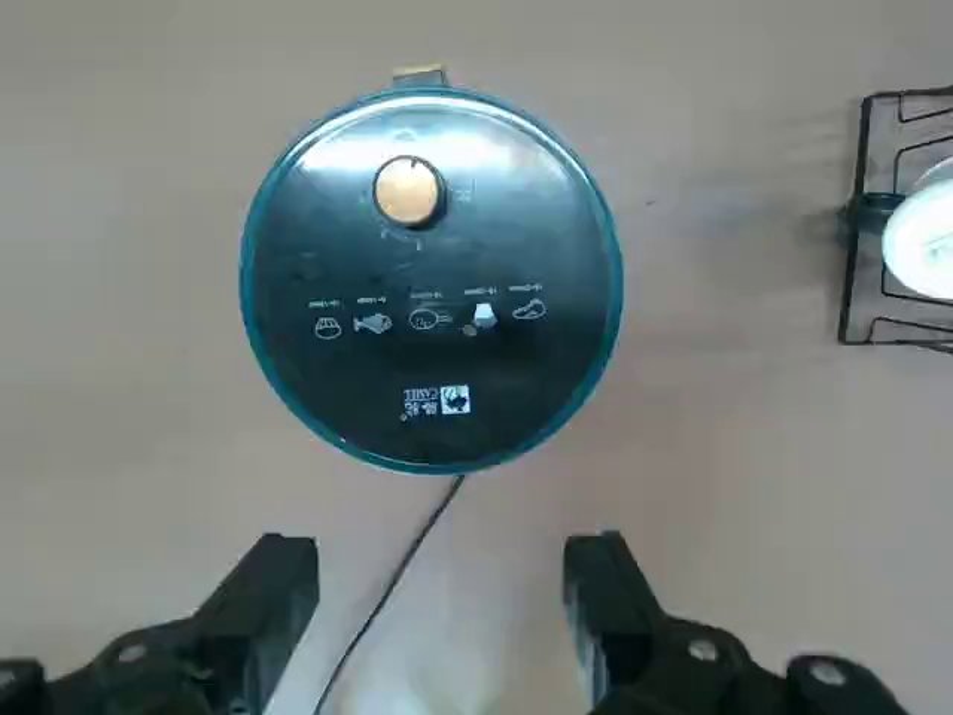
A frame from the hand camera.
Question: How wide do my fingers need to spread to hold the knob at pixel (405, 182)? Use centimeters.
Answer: 3.2 cm

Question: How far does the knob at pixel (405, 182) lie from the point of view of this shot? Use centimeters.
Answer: 28.0 cm

